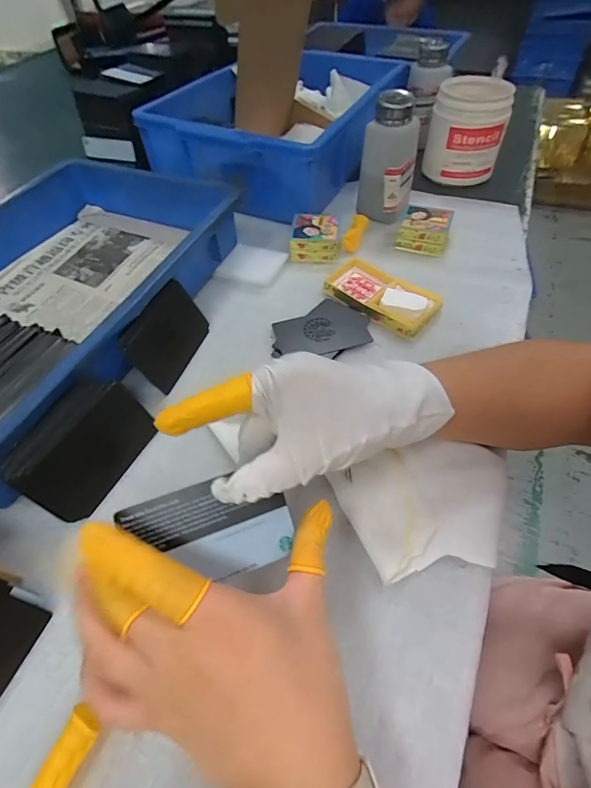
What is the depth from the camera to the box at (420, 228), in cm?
46.9
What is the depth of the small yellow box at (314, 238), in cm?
46.6
